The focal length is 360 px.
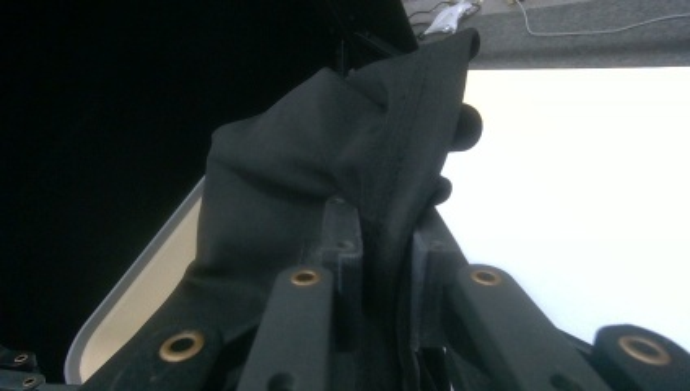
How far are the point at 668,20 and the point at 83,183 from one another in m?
1.782

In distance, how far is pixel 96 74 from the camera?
889 mm

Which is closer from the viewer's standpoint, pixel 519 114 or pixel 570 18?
pixel 519 114

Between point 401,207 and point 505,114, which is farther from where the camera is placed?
point 505,114

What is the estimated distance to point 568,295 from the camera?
24.4 cm

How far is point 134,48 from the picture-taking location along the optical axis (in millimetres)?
924

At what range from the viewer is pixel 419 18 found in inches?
71.70

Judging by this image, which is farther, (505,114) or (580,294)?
(505,114)

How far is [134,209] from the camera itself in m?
1.032

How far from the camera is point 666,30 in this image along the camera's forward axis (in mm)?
1082

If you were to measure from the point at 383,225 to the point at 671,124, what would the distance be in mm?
335

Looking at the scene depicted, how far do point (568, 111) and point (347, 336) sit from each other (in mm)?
365

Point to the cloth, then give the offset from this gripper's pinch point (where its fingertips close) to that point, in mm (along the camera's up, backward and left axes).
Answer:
(326,139), offset (21, 19, 14)

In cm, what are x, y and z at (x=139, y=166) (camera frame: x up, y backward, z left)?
(8.1, -101.2, 59.0)

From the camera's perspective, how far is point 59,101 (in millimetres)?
857

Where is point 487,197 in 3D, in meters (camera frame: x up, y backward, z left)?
(-0.002, -0.317, -0.128)

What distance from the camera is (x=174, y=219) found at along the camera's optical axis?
1.300 feet

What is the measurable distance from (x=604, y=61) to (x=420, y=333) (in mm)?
1401
